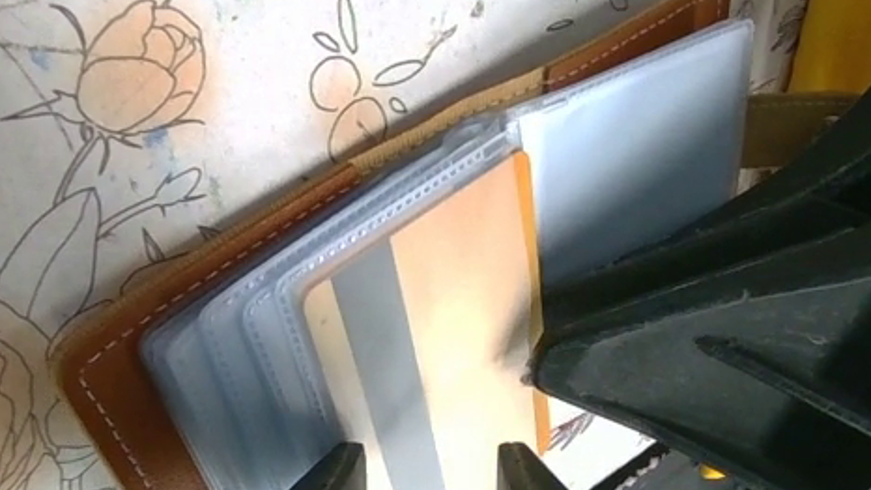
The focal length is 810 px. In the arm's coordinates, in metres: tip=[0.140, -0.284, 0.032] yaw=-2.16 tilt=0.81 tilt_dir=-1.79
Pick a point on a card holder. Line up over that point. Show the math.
Card holder: at (137, 404)
Where the gripper would land: (396, 423)
Gap right in the image ≈ -0.044 m
Gap up in the image ≈ 0.024 m
Image right, in the arm's axes = (cos(yaw), sin(yaw)) = (cos(-2.16), sin(-2.16)) = (-0.556, -0.831)
Image up, in the arm's axes = (-sin(yaw), cos(yaw)) = (0.831, -0.556)
Move = gap right * image right + gap up * image up = -0.044 * (-0.556, -0.831) + 0.024 * (0.831, -0.556) = (0.044, 0.023) m
Goal = tip + move = (0.140, -0.284) + (0.044, 0.023) = (0.184, -0.261) m
Length of the move = sqrt(0.044^2 + 0.023^2) = 0.050 m
Lined up already (within 0.02 m)? 0.050 >= 0.02, so no
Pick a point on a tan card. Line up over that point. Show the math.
Tan card: at (470, 320)
Where the gripper would land: (396, 423)
Gap right in the image ≈ 0.020 m
Gap up in the image ≈ 0.015 m
Image right, in the arm's axes = (cos(yaw), sin(yaw)) = (cos(-2.16), sin(-2.16)) = (-0.556, -0.831)
Image up, in the arm's axes = (-sin(yaw), cos(yaw)) = (0.831, -0.556)
Move = gap right * image right + gap up * image up = 0.020 * (-0.556, -0.831) + 0.015 * (0.831, -0.556) = (0.001, -0.025) m
Goal = tip + move = (0.140, -0.284) + (0.001, -0.025) = (0.141, -0.309) m
Length of the move = sqrt(0.001^2 + (-0.025)^2) = 0.025 m
Lined up already (within 0.02 m)? 0.025 >= 0.02, so no
